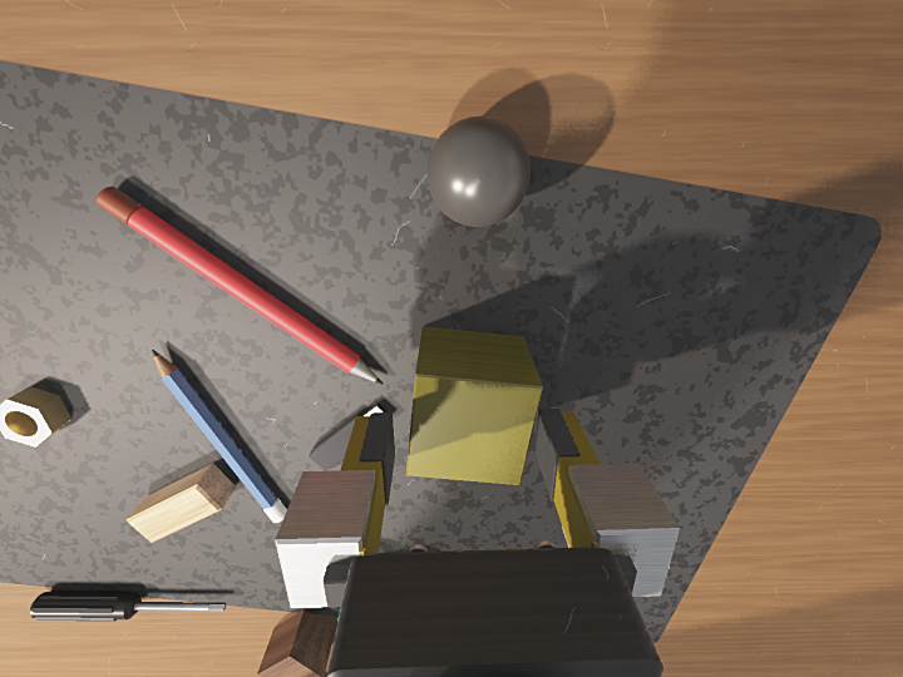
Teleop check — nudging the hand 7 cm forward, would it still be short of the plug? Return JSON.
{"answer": false}
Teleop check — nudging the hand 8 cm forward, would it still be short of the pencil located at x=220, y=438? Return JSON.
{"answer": false}
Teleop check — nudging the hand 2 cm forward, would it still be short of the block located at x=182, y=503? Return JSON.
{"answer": true}
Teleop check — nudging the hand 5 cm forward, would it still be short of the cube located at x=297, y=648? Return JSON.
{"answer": false}
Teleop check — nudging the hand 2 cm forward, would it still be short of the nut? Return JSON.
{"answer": true}
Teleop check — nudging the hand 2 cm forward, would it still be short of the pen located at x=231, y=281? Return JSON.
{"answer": true}
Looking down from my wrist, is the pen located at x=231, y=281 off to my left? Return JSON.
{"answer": true}
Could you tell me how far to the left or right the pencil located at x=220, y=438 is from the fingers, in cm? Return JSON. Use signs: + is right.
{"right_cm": -13.0}
